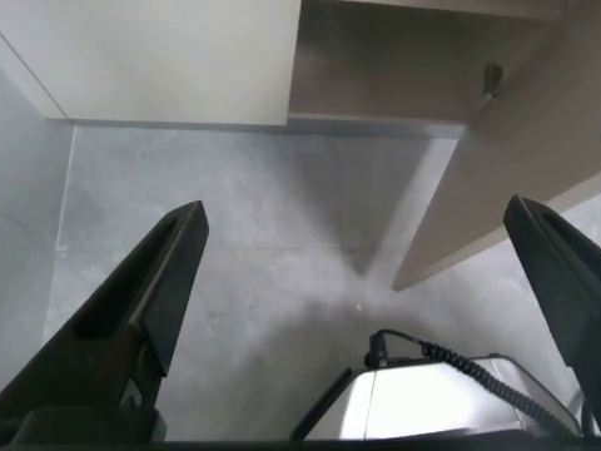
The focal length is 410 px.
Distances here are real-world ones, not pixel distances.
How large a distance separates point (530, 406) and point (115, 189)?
2.568 feet

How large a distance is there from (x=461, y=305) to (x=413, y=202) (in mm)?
238

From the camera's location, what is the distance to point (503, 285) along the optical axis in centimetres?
85.3

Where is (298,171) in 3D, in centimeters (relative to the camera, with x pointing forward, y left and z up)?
(86.9, 0.3, 11.5)

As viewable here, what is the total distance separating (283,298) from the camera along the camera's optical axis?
78.8cm

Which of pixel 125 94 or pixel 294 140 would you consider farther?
pixel 294 140

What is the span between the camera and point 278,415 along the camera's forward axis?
72.4 cm

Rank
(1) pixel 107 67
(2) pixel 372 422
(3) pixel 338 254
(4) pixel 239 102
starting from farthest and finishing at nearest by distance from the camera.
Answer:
(3) pixel 338 254
(4) pixel 239 102
(1) pixel 107 67
(2) pixel 372 422

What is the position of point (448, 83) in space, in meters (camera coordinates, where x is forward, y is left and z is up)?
(0.815, -0.300, 0.288)

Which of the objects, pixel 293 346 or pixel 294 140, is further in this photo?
pixel 294 140

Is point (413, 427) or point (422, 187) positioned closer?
point (413, 427)

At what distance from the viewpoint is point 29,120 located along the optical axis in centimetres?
67.6

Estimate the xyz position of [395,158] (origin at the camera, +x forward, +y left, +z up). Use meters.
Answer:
(0.907, -0.211, 0.150)

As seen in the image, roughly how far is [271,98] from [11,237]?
44.6 centimetres

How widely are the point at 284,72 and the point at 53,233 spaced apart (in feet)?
1.619

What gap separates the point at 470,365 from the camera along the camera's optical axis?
1.802ft

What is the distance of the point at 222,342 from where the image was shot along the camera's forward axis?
752 mm

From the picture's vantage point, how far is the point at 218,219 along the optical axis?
817 millimetres

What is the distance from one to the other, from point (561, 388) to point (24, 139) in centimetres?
108.1

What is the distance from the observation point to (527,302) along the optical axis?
0.848 metres

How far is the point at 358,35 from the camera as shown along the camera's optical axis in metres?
0.821

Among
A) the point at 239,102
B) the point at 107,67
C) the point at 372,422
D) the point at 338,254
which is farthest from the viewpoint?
the point at 338,254

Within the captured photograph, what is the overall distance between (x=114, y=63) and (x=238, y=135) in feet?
1.028
